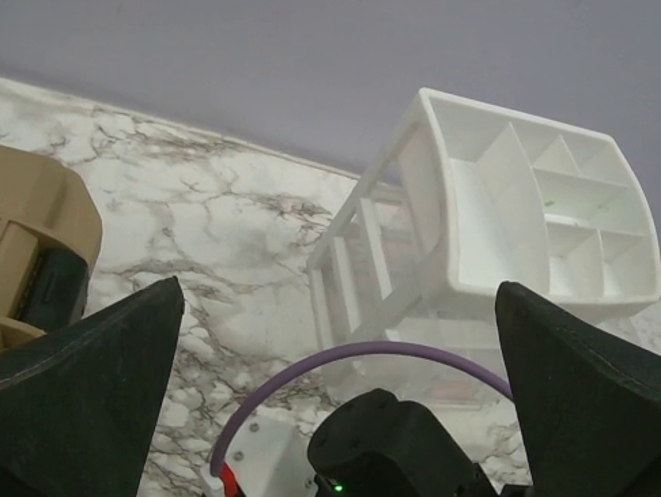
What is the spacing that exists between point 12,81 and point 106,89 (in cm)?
9.9

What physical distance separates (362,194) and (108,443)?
412mm

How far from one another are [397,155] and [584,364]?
1.261 ft

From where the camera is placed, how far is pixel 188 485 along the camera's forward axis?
453 mm

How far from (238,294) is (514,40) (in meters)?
0.41

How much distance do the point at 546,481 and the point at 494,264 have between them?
1.104ft

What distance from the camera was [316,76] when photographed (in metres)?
0.62

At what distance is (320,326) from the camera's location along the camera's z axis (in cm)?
57.8

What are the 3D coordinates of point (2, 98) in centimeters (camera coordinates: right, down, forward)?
(-35.9, -16.4, 59.3)

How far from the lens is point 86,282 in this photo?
325 millimetres

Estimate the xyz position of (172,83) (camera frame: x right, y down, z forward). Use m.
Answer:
(-0.186, -0.194, 0.630)

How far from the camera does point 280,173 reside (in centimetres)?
68.7

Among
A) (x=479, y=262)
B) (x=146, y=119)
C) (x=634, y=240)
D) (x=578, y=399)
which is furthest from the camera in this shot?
(x=146, y=119)

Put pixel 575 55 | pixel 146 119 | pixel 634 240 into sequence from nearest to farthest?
pixel 634 240 < pixel 575 55 < pixel 146 119

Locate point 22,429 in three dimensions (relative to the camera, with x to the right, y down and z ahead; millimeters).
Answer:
(-46, 27, 83)

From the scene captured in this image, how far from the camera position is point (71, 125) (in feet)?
1.99

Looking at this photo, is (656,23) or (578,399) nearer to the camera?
(578,399)

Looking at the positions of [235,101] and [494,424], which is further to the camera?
[235,101]

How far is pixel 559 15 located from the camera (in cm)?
54.7

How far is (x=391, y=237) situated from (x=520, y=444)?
0.30 m

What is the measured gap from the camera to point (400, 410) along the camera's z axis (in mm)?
275

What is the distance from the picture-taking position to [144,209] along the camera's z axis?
583mm

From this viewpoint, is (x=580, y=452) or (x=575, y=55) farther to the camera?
(x=575, y=55)
